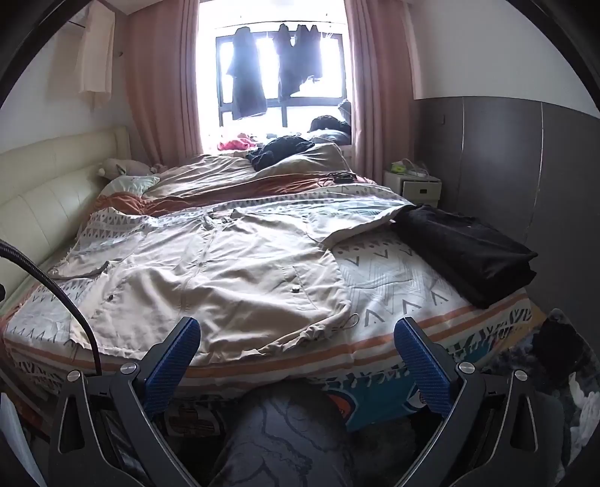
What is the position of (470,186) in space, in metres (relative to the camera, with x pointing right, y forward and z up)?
(1.315, 1.374, 0.489)

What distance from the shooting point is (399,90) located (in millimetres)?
1510

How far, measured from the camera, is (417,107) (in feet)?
5.403

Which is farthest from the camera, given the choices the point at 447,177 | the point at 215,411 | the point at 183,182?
the point at 447,177

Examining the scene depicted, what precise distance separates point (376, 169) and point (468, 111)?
950 mm

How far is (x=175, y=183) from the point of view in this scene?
3.655ft

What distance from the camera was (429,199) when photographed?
1616 millimetres

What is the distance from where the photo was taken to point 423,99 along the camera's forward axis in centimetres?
158.1

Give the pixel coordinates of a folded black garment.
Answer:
[469,251]

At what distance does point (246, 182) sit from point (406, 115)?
158.3cm

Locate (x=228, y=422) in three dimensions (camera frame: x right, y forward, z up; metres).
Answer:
(-0.129, 0.338, -0.322)

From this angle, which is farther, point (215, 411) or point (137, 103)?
point (137, 103)

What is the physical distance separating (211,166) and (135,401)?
4.813 ft

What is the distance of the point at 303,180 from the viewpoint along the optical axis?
3.549ft

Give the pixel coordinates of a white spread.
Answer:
[394, 277]

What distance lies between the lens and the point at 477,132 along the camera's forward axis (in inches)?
45.73

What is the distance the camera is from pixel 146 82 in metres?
1.113

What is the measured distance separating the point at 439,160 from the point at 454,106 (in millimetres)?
510

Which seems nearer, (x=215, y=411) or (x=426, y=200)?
(x=215, y=411)
